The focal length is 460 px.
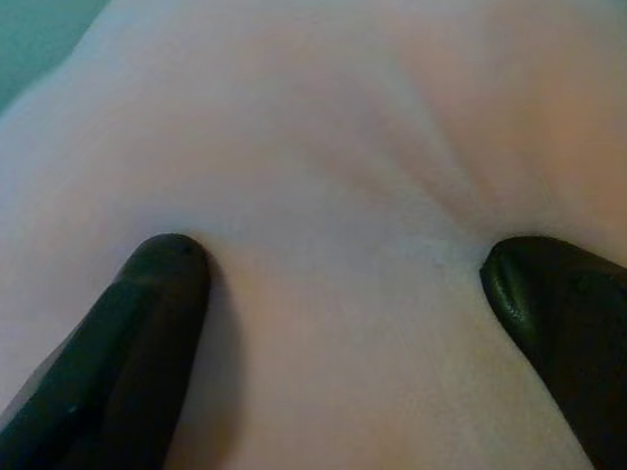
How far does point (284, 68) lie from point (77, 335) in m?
0.076

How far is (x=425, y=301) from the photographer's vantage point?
0.092m

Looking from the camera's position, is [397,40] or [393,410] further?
[397,40]

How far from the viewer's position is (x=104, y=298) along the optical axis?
0.244ft

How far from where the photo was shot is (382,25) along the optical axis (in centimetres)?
11.1

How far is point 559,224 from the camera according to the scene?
0.307 feet

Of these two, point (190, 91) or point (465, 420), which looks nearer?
point (465, 420)

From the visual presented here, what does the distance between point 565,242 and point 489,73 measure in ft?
0.136

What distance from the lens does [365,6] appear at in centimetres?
11.4

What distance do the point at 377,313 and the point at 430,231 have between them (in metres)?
0.021

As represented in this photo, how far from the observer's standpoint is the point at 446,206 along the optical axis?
3.78 inches

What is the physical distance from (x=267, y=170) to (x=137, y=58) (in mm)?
57

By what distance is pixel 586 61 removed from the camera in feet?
0.336

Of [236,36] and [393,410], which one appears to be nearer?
[393,410]

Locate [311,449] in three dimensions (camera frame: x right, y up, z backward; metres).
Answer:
(0.000, -0.038, -0.082)

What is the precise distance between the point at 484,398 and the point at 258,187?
0.061m

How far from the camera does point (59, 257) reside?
0.107m

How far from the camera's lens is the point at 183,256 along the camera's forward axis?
3.47 inches

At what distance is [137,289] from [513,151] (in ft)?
0.259

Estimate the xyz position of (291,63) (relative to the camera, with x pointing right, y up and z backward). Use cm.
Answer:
(-0.5, 4.2, -11.2)

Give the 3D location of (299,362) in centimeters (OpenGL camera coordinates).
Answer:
(-0.3, -2.4, -8.9)
